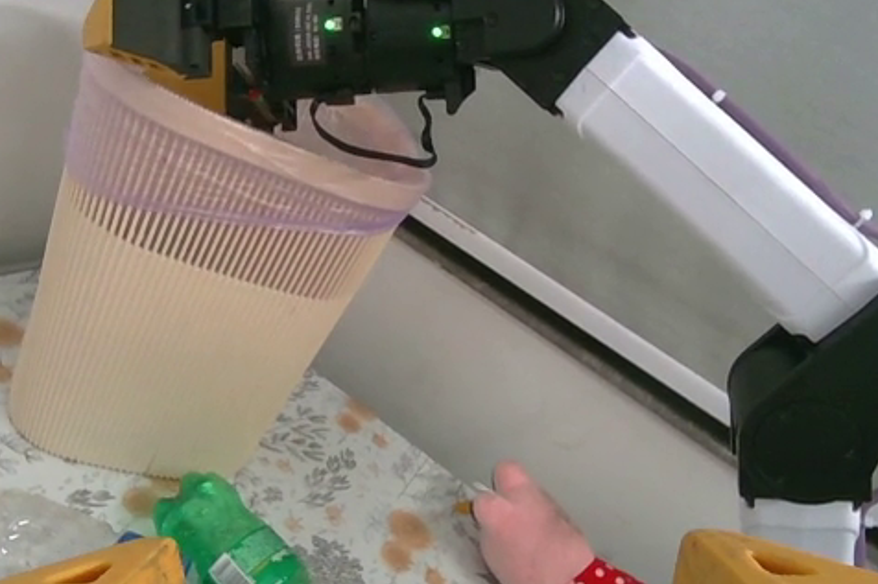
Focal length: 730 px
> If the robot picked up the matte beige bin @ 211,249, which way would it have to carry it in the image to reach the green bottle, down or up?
Down
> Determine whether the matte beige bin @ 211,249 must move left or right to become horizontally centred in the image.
Right
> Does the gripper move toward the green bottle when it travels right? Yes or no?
No
